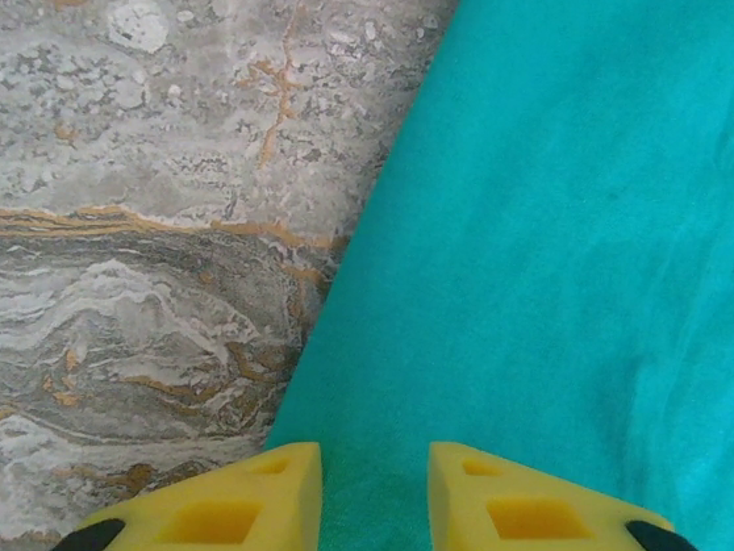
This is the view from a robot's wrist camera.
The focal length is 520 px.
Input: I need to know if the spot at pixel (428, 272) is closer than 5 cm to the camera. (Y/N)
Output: N
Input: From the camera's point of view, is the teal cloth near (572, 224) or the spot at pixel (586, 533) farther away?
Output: teal cloth near (572, 224)
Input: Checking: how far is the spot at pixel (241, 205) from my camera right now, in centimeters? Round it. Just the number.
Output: 10
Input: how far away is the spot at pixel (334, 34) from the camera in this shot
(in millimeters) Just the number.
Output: 104
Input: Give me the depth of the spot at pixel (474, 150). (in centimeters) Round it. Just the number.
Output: 10
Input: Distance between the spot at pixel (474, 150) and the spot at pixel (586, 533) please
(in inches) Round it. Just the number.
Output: 3
